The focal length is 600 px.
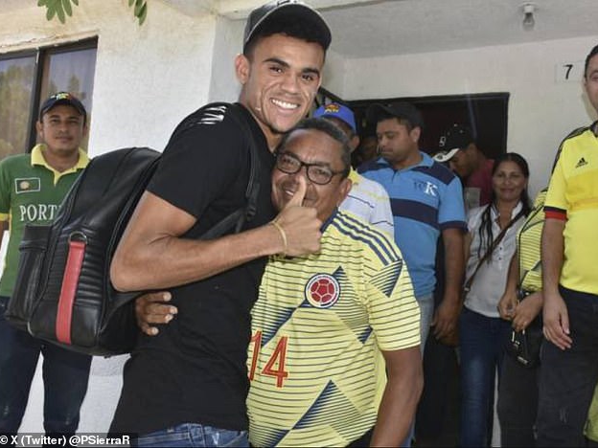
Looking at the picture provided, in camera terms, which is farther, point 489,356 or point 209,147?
point 489,356

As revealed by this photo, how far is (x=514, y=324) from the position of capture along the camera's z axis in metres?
3.30

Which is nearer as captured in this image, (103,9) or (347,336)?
(347,336)

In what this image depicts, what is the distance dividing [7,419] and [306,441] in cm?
260

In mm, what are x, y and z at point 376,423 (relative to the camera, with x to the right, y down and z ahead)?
(222, 575, 1730)

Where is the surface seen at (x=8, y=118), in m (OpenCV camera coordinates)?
(-2.70, -0.98, 5.57)

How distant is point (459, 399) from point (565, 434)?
9.78 ft

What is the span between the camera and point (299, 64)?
177cm

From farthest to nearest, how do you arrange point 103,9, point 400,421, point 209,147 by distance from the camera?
point 103,9, point 400,421, point 209,147

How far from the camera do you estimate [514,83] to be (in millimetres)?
5128

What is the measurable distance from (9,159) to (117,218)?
2570mm

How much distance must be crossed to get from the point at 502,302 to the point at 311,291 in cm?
234

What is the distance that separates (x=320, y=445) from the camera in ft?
5.86

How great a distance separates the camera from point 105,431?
425cm

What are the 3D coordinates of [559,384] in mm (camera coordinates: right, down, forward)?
(1235, 762, 2852)

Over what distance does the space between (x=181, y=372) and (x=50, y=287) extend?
0.46 meters

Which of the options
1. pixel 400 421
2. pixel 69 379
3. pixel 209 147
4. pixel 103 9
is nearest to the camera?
pixel 209 147

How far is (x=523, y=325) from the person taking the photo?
3.23 meters

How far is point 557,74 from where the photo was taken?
194 inches

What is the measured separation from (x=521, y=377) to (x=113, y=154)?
2.76 metres

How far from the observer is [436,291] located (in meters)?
4.32

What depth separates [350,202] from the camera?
3.17m
